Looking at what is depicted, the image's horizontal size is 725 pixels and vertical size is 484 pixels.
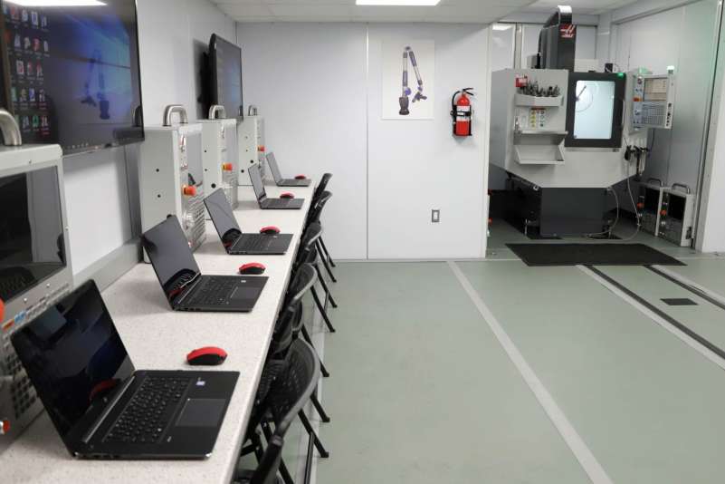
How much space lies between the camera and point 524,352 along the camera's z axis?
3.75 metres

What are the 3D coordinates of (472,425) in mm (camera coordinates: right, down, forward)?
(531, 882, 2908)

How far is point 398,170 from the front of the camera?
19.1 feet

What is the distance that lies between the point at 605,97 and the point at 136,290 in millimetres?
5650

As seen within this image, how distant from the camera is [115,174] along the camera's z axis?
276 cm

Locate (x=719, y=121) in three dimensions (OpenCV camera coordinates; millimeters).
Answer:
(3478, -1178, 5895)

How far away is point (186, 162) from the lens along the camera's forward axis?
3057mm

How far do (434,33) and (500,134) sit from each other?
1490mm

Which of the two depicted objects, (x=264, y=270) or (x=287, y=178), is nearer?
(x=264, y=270)

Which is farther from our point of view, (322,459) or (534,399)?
(534,399)

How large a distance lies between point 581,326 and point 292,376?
9.68 feet

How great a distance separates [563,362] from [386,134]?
2912mm

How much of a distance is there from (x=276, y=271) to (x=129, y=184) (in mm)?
861

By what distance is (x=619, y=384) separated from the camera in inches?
132

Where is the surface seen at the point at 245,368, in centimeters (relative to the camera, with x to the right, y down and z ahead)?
(-34, 37, 177)

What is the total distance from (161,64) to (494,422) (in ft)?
8.32

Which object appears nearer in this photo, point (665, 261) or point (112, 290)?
point (112, 290)

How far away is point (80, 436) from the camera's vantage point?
1349 millimetres

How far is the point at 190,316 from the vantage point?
220 cm

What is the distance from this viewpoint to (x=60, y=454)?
52.6 inches

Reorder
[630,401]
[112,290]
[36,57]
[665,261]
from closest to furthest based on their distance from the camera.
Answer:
[36,57] → [112,290] → [630,401] → [665,261]

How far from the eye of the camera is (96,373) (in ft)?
4.98

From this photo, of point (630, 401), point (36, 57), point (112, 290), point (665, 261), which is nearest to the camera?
point (36, 57)
